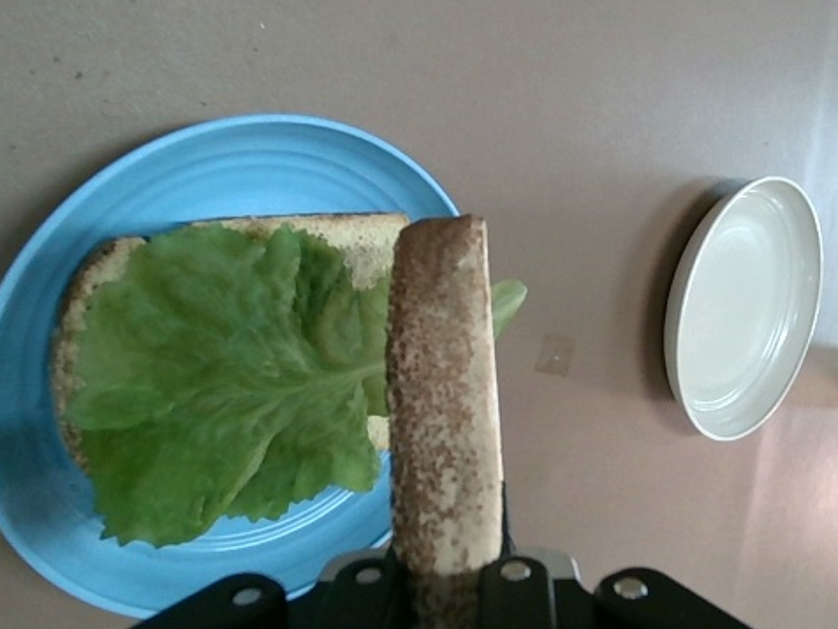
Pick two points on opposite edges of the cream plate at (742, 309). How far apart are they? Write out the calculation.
True size ≈ 19.7 cm
Edge pixels: (721, 440), (764, 179)
Size in pixels = √((764 − 721)² + (440 − 179)²) = 265 px
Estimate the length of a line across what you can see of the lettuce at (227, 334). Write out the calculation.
True size ≈ 9.6 cm
Edge pixels: (227, 229), (227, 513)
Size in pixels = 513 − 229 = 284 px
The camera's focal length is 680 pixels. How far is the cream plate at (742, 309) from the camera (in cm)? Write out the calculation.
Distance from the camera = focal length × true size ÷ size in pixels = 680 × 19.7 ÷ 265 = 50.6 cm
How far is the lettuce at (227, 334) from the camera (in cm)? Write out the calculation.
Distance from the camera = focal length × true size ÷ size in pixels = 680 × 9.6 ÷ 284 = 23.0 cm
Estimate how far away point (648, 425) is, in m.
0.485
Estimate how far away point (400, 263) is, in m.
0.140
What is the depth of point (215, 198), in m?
0.256
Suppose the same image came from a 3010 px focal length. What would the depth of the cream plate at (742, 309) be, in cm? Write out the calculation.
Distance from the camera = focal length × true size ÷ size in pixels = 3010 × 19.7 ÷ 265 = 223.8 cm
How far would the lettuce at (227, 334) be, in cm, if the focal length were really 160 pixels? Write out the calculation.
Distance from the camera = focal length × true size ÷ size in pixels = 160 × 9.6 ÷ 284 = 5.4 cm
